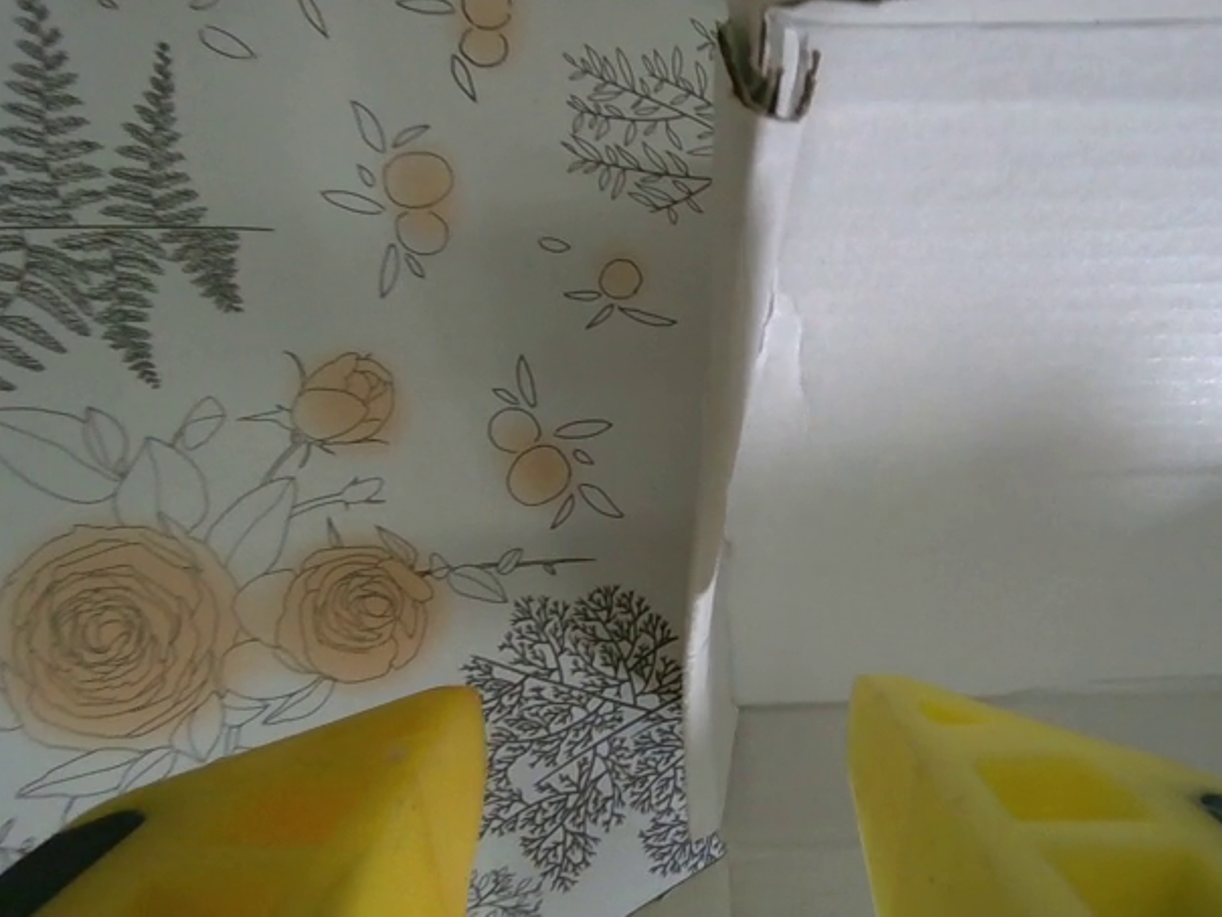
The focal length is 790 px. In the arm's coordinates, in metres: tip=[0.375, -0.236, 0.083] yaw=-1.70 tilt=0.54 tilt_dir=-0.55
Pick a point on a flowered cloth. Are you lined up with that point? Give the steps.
Flowered cloth: pixel (302, 351)
Going straight down, the gripper lands at: (588, 618)
Offset right in the image ≈ -0.053 m
Offset up in the image ≈ 0.053 m
Image right, in the arm's axes = (cos(yaw), sin(yaw)) = (cos(-1.70), sin(-1.70)) = (-0.129, -0.992)
Image up, in the arm's axes = (-sin(yaw), cos(yaw)) = (0.992, -0.129)
Move = offset right × image right + offset up × image up = -0.053 × (-0.129, -0.992) + 0.053 × (0.992, -0.129) = (0.059, 0.046) m
New position = tip + move = (0.375, -0.236) + (0.059, 0.046) = (0.434, -0.190) m
Distance to move = √(0.059² + 0.046²) = 0.075 m
Lined up (within 0.02 m)? 0.075 ≥ 0.02, so no
